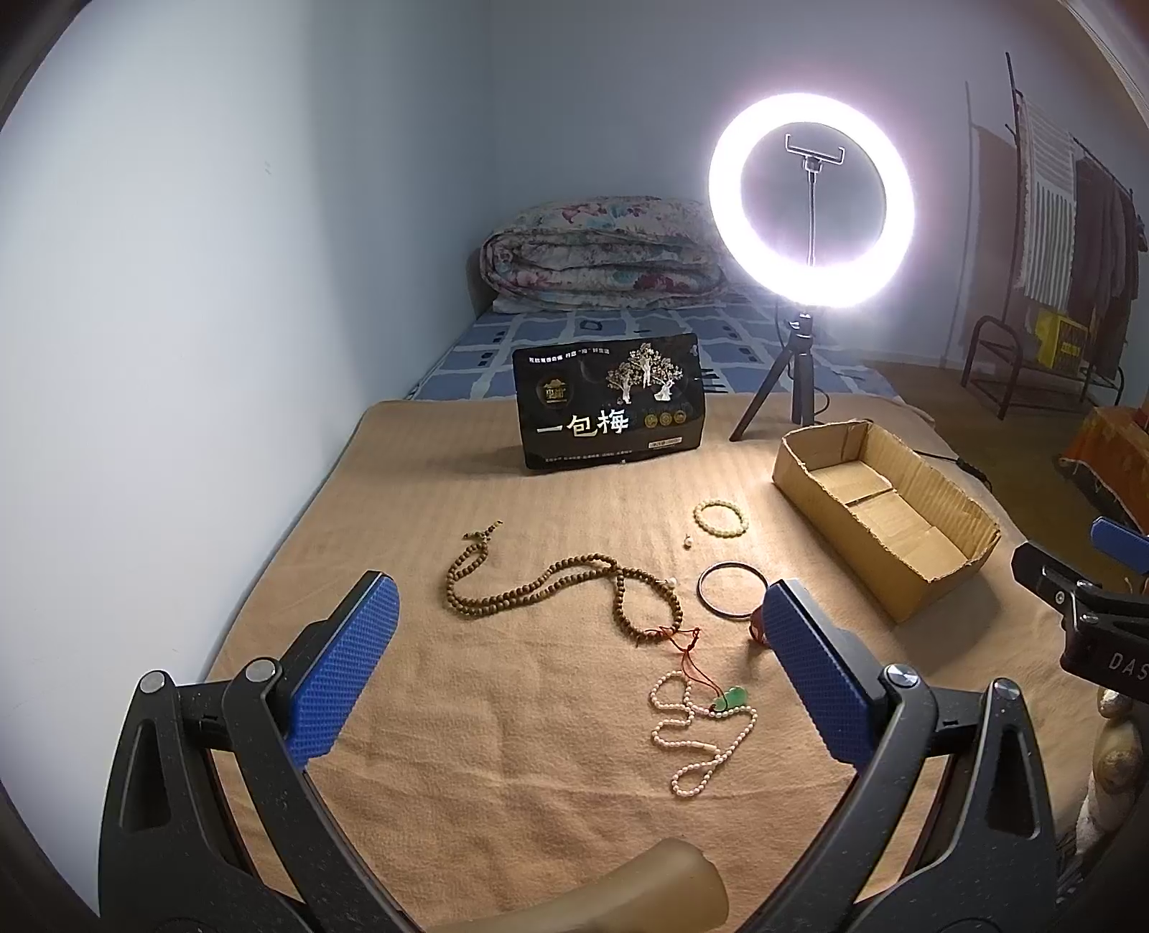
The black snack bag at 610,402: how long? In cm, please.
23.8 centimeters
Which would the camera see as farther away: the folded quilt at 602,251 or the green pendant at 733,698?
the folded quilt
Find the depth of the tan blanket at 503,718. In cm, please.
29.0 centimeters
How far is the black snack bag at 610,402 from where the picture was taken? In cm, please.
54.0 centimeters
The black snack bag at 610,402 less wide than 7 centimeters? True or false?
false
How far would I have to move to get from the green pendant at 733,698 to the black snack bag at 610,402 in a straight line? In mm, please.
365 millimeters
